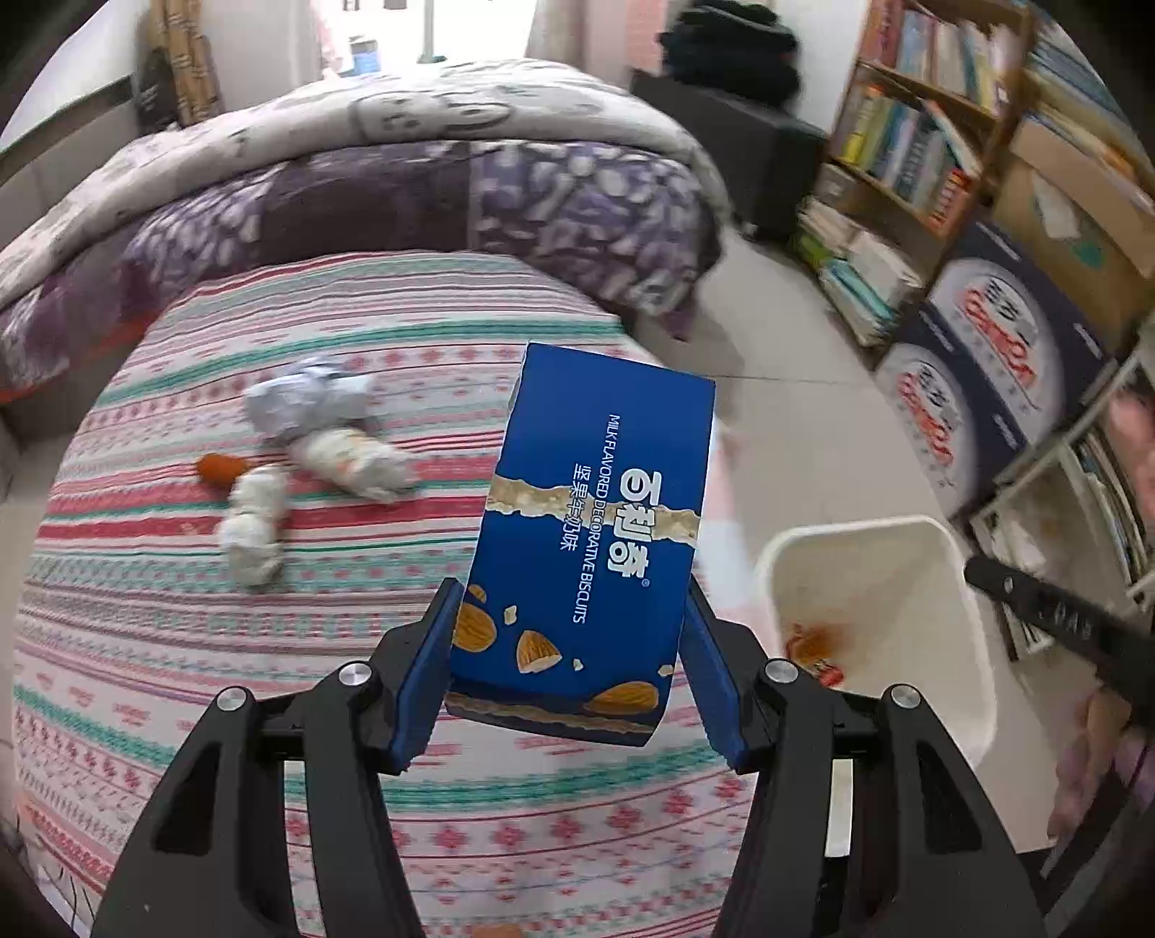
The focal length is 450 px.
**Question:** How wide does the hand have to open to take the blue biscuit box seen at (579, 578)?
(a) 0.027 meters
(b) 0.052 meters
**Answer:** (b) 0.052 meters

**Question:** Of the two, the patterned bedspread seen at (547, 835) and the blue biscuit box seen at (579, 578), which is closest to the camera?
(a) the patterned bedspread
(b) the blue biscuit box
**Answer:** (b) the blue biscuit box

